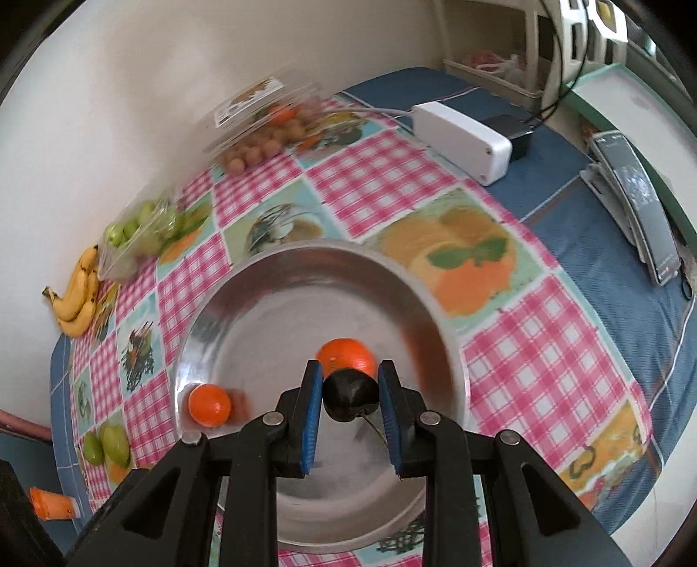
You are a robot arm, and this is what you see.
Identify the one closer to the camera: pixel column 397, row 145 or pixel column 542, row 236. pixel column 542, row 236
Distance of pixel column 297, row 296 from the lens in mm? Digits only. 227
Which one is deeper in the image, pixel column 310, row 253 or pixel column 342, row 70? pixel column 342, row 70
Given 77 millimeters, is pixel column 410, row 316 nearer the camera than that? nope
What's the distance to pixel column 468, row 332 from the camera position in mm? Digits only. 180
